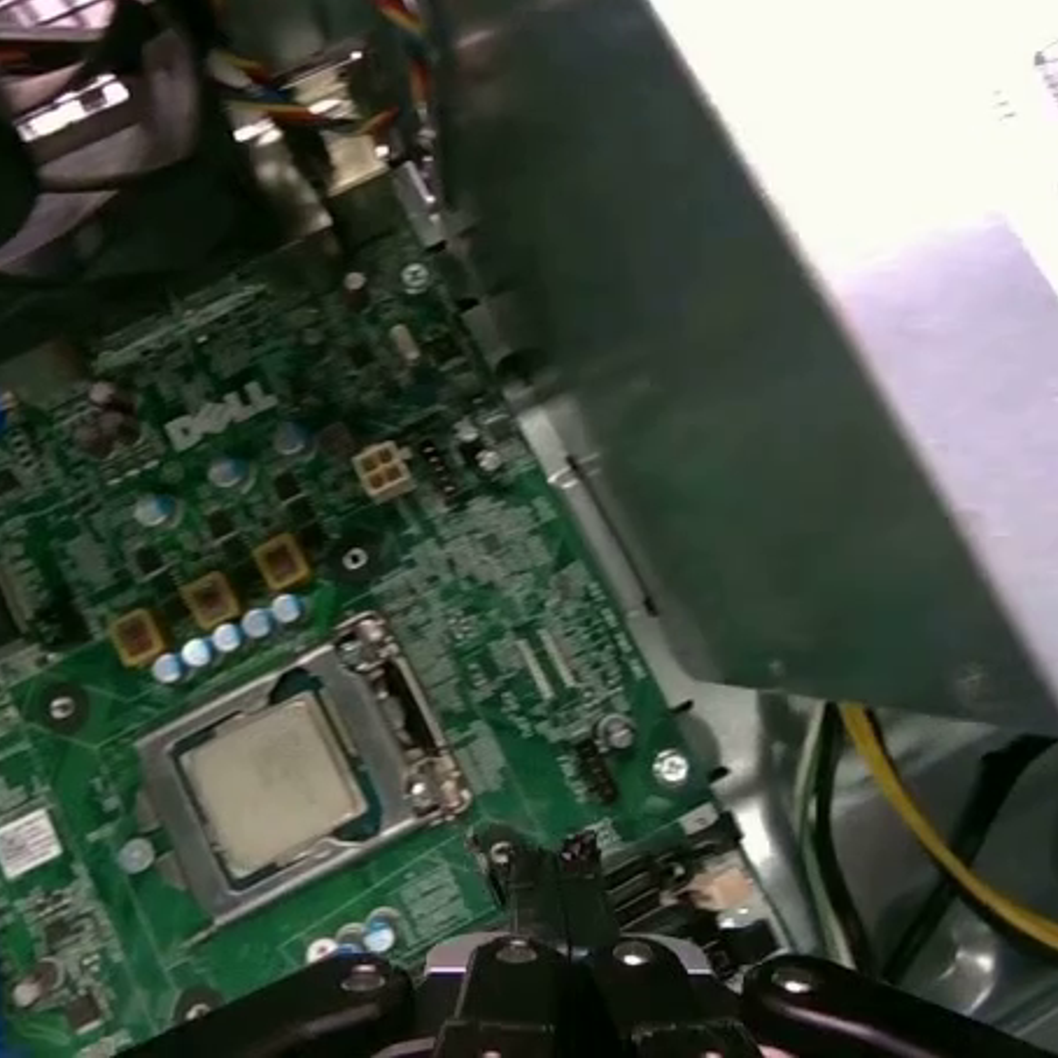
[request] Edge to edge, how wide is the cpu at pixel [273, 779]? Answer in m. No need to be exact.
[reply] Looks like 0.03 metres.
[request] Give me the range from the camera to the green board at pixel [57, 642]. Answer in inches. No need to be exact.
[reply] I'd say 8 inches.
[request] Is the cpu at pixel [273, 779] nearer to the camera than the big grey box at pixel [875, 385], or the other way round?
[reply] The big grey box, it seems.
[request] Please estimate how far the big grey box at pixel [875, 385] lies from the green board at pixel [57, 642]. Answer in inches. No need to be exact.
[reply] Straight line: 7 inches.
